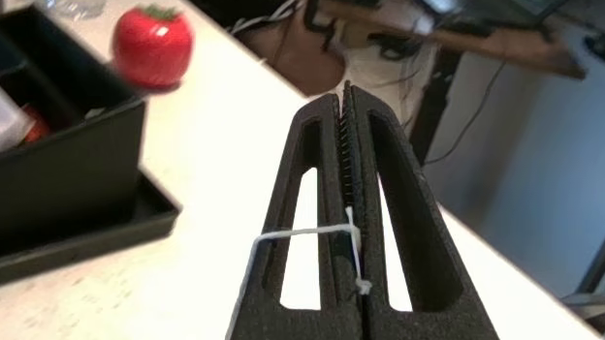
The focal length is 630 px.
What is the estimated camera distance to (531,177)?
5.392ft

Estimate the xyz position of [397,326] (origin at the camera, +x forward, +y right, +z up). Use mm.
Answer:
(80, 12, -20)

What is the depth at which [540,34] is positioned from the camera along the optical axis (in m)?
1.267

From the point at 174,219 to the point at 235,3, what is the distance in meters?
1.093

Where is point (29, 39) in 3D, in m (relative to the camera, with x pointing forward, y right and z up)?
(0.442, -0.197, 0.094)

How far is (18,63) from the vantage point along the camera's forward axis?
393 millimetres

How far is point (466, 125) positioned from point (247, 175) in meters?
1.417

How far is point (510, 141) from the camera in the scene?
167.8cm

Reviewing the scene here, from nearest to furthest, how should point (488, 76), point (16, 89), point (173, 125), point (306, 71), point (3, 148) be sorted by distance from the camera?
point (3, 148)
point (16, 89)
point (173, 125)
point (306, 71)
point (488, 76)

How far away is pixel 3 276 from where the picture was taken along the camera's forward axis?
0.335 meters

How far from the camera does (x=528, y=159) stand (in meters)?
1.641

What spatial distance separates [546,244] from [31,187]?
1.524 m

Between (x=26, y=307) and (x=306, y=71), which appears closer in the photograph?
(x=26, y=307)

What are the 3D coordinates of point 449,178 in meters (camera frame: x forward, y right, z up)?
(1.880, 0.433, -0.025)

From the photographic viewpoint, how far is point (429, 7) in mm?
1231

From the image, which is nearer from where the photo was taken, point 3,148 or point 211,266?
point 3,148

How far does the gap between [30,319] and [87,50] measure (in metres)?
0.173

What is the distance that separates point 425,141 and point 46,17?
1133mm

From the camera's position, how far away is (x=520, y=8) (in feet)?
4.352

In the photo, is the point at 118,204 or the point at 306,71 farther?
the point at 306,71

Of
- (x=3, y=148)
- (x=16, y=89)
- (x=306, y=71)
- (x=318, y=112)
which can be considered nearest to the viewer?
(x=318, y=112)

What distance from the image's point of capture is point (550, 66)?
3.710 ft

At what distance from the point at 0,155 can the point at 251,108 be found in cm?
28.8
